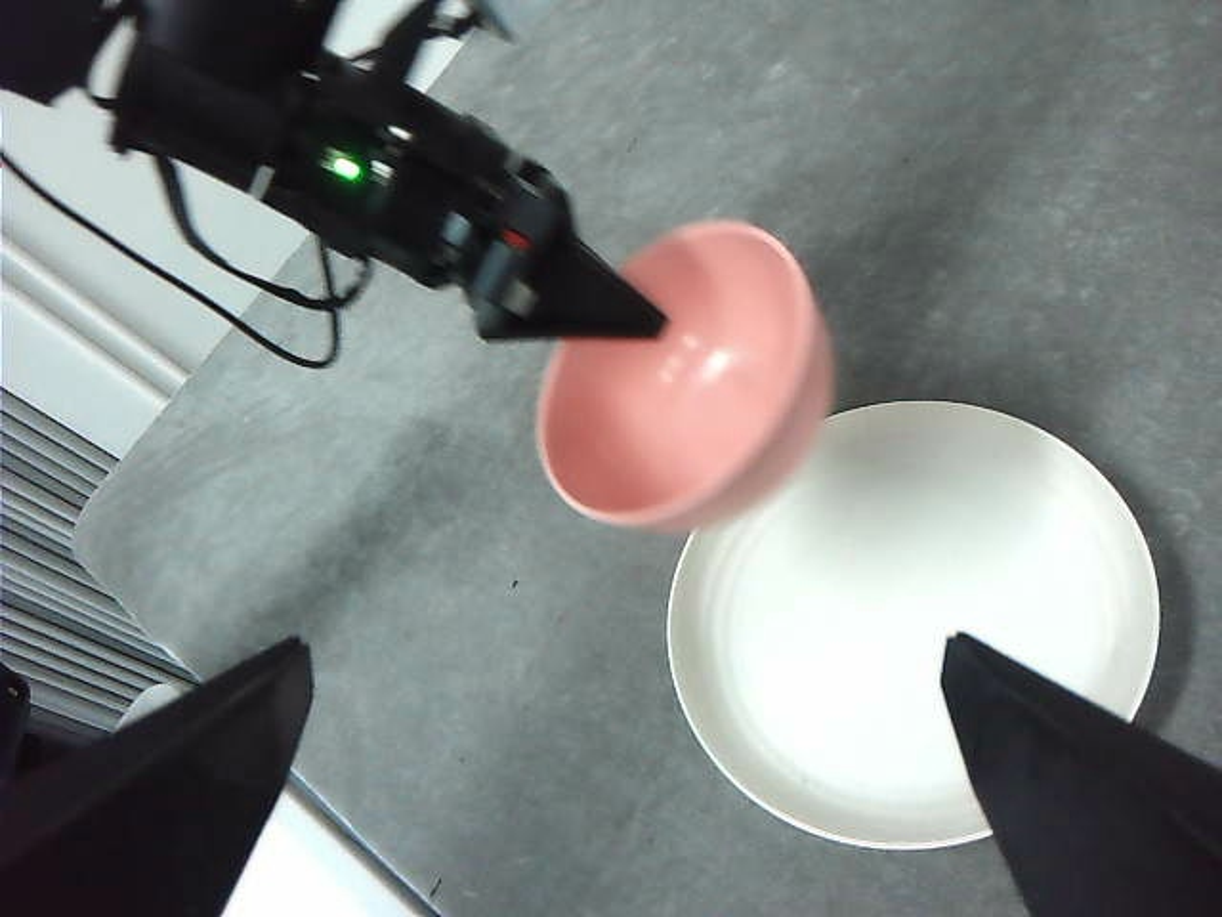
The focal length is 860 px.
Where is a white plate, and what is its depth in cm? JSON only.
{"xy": [930, 520], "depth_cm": 40.0}
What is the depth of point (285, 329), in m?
0.780
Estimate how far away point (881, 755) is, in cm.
35.5
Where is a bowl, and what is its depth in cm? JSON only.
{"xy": [669, 430], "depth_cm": 39.7}
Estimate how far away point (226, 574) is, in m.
0.628
